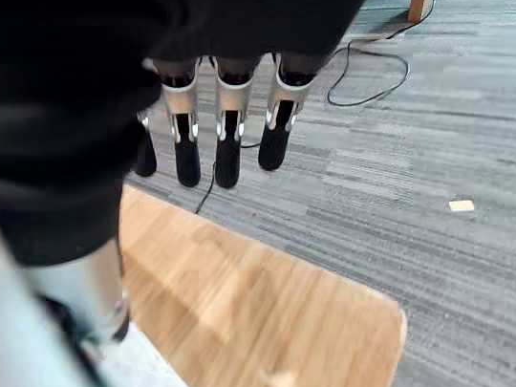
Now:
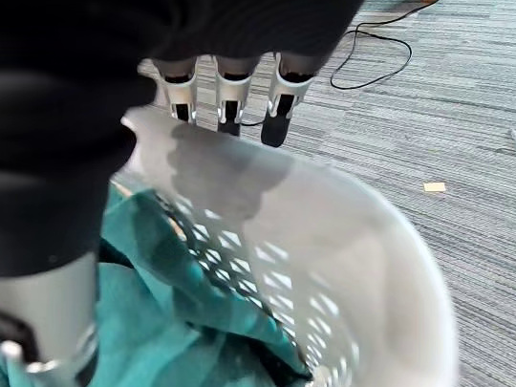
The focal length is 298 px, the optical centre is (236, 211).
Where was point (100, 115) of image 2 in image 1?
[97, 131]
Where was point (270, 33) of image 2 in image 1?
on the gripper
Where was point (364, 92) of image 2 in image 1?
on the gripper
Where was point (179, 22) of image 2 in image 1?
on the gripper
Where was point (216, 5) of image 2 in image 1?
on the gripper
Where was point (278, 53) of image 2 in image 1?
on the gripper
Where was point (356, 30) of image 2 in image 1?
on the gripper
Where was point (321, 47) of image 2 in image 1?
on the gripper
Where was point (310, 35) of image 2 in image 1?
on the gripper
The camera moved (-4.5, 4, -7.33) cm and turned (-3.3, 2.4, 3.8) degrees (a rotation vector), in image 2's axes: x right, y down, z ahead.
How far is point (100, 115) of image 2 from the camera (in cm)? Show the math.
In image 1: (97, 131)
Lens distortion: small
With the camera's turn undone = (97, 131) rotated by (3.3, -2.4, -3.8) degrees = (73, 121)
Parallax in x = 73 - 100 = -27 px
Pixels from centre = 73 - 236 = -163 px
Depth = (focal length * move right - pixels from centre * move ahead) / parallax = (298 * (-4.5) - (-163) * (-7.33)) / (-27) = (-1341 - 1194.79) / (-27) = -2535.79 / (-27) = 93.9 cm
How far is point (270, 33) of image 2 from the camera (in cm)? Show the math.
In image 1: it moves with the camera, so can't triangulate
Depth by eye ~ 6.6 cm
